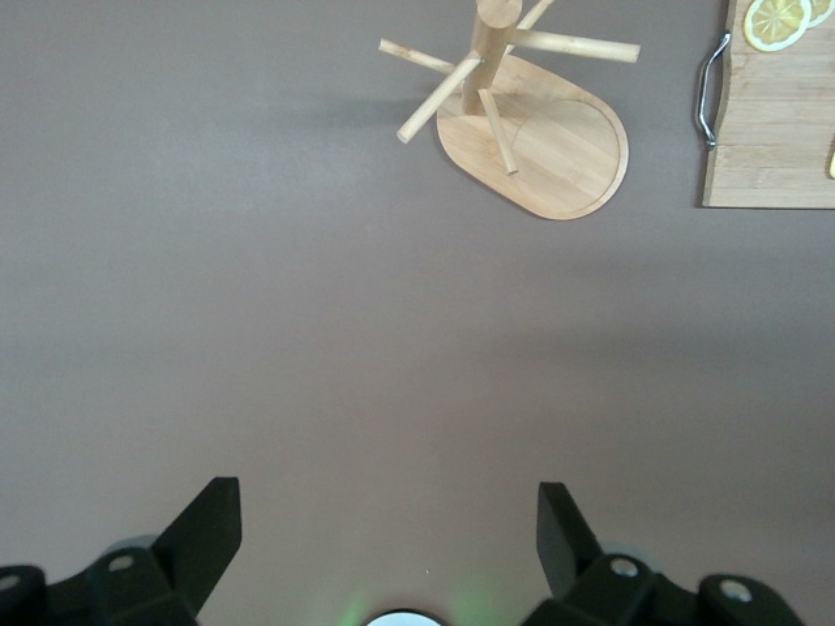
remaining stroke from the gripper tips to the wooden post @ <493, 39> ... 149 millimetres
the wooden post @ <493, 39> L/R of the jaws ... right
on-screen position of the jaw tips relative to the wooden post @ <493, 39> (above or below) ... below
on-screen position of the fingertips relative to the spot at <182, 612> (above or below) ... above
